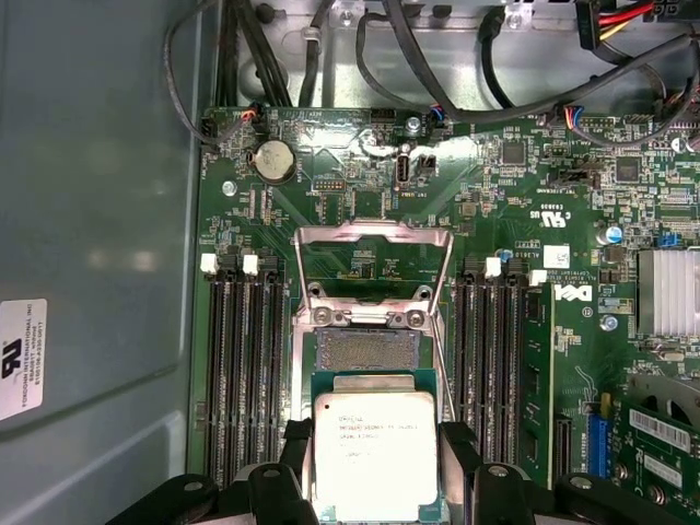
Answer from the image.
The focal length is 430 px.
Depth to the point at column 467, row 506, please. 0.109 metres
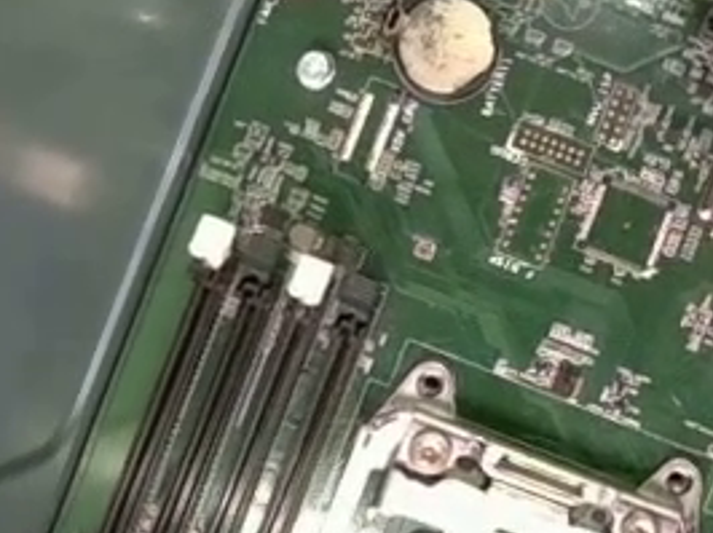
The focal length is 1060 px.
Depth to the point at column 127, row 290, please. 0.222 metres
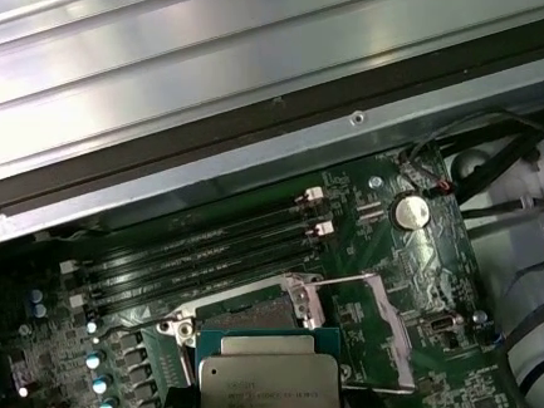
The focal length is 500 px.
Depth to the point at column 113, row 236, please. 0.295 metres
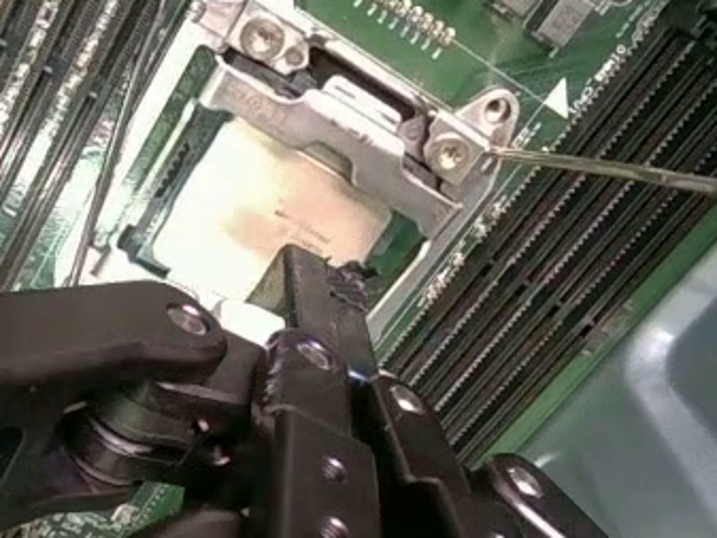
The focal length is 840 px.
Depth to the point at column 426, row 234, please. 0.183 metres
